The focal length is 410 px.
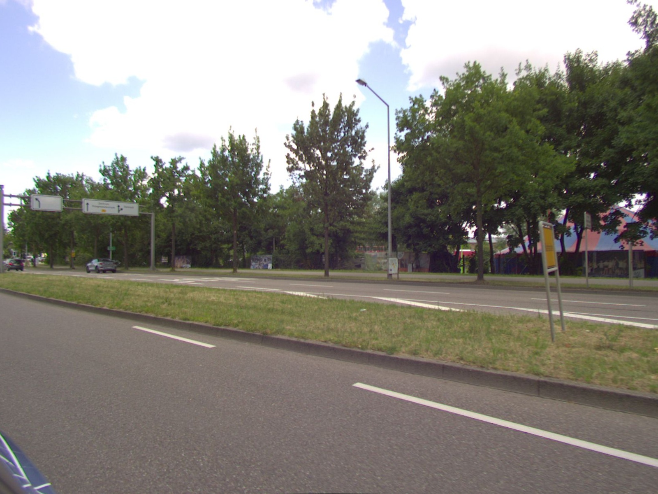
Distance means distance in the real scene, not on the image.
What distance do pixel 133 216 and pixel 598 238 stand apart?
4557 centimetres

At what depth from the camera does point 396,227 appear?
117 feet

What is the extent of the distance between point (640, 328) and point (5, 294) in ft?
61.8

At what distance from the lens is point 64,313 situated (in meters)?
9.74

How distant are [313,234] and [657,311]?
3715 centimetres

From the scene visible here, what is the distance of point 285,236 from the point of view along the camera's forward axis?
41009 millimetres

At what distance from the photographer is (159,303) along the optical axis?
9.36 m

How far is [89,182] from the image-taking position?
48.1 metres

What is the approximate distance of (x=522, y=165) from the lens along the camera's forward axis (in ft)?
55.6

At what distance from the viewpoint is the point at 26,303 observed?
39.8 ft

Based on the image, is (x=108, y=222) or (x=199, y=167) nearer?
(x=199, y=167)

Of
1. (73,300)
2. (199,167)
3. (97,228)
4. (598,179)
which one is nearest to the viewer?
(73,300)

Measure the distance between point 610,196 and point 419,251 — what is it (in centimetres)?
1419

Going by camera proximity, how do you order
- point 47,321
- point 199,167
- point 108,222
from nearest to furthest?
point 47,321 < point 199,167 < point 108,222

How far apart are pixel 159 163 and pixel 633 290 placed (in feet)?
120

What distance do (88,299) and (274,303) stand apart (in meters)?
5.26

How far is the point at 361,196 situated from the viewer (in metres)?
24.6

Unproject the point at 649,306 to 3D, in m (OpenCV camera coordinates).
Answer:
(8.06, 1.45, 10.20)

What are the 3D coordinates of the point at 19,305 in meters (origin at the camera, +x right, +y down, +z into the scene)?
(-8.62, 1.58, 11.58)

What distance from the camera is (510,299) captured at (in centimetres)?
1197

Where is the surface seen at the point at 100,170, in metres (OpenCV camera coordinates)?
(-25.16, -8.16, 45.50)

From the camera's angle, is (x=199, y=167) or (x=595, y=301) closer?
(x=595, y=301)
